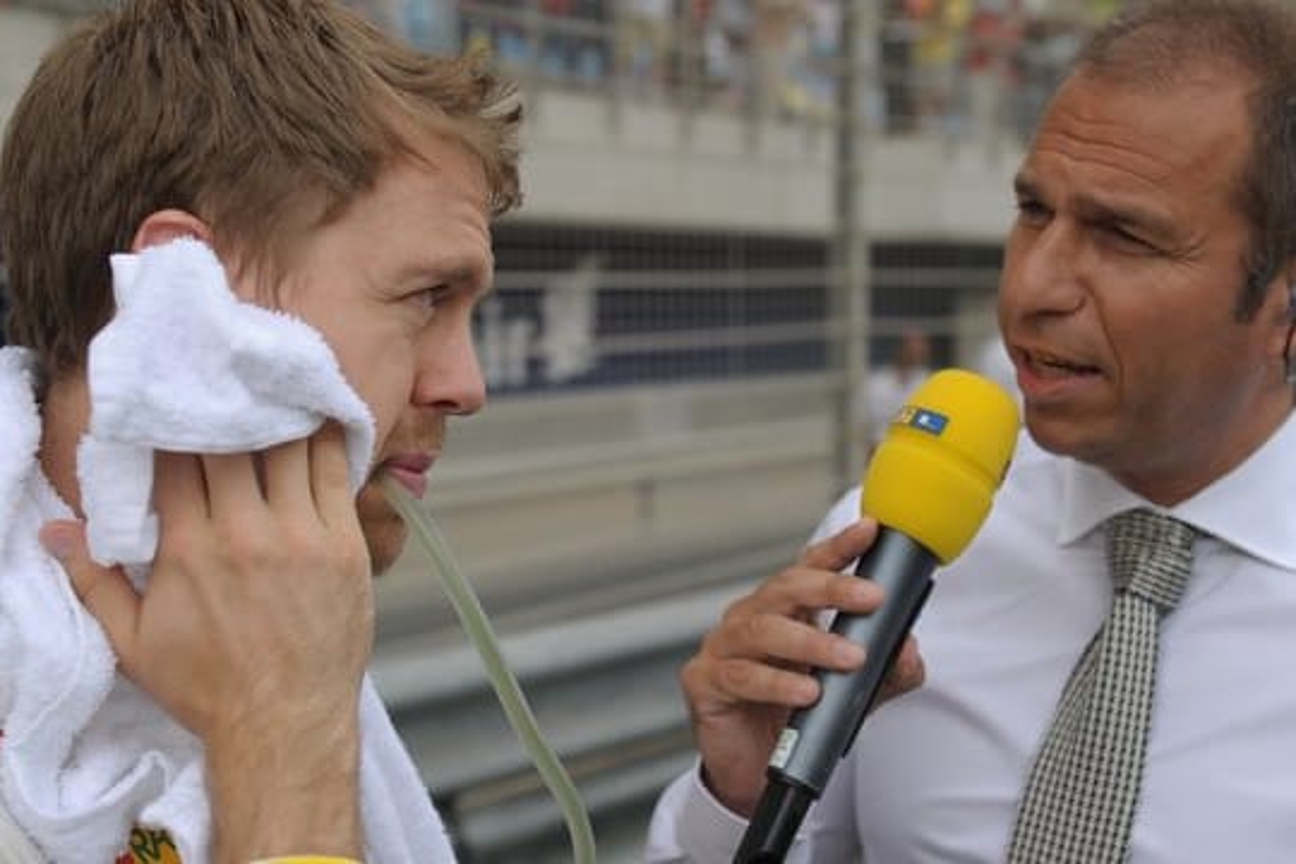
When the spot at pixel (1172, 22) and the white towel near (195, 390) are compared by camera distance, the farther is the spot at pixel (1172, 22).
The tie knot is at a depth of 42 inches.
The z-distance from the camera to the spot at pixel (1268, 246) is 42 inches.
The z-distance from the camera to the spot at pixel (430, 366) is 32 inches.
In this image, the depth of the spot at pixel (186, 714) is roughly 30 inches.
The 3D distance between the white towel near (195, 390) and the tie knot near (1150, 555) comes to 21 inches.
